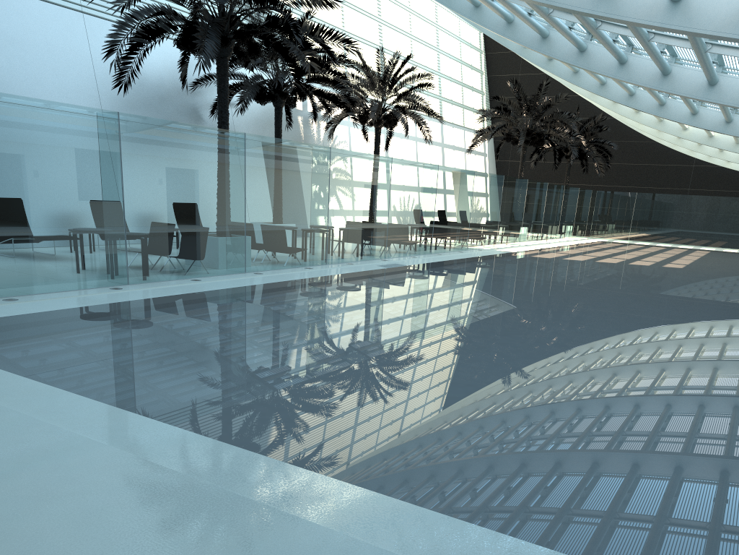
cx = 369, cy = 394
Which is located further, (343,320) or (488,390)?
(343,320)

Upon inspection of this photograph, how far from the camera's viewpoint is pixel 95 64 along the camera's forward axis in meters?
16.4

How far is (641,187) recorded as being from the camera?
36226 millimetres

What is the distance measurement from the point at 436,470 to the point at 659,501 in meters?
1.38

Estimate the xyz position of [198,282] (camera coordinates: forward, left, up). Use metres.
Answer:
(11.23, 3.06, 2.01)

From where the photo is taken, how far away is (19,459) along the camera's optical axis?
3.83 meters

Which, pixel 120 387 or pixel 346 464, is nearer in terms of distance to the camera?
pixel 346 464

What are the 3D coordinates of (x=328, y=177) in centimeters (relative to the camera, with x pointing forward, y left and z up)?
(1447, 95, 499)

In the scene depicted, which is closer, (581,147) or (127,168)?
(127,168)

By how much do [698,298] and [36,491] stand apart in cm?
1354

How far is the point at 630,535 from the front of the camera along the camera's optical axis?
345 cm

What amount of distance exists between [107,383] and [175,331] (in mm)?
2193

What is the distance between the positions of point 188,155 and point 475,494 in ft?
30.8

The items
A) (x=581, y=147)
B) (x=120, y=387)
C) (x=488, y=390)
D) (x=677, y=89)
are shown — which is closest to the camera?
(x=120, y=387)

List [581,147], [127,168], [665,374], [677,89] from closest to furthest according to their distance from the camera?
[665,374] < [127,168] < [677,89] < [581,147]

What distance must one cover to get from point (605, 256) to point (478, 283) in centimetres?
1262

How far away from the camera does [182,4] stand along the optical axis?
12.5 metres

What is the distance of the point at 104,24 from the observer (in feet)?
54.6

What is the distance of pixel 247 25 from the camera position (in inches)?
476

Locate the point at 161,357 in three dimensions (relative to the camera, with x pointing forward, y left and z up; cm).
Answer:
(642, 212, 38)

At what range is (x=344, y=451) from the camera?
4350 mm

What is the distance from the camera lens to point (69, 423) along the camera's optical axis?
4495 mm

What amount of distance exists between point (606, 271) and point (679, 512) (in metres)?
15.8
